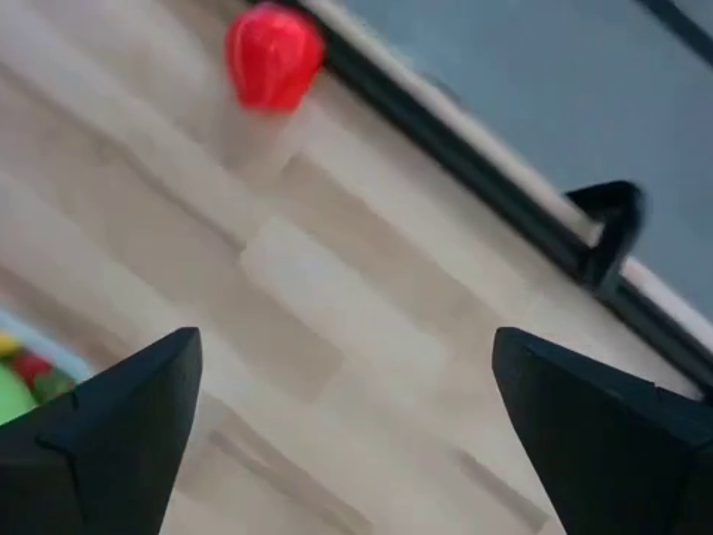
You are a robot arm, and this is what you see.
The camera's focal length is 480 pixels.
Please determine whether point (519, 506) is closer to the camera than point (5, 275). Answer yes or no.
no

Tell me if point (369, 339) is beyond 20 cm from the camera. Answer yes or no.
yes

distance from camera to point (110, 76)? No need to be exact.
about 30 cm

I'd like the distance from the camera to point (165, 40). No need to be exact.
about 31 cm

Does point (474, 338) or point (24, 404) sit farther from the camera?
point (474, 338)

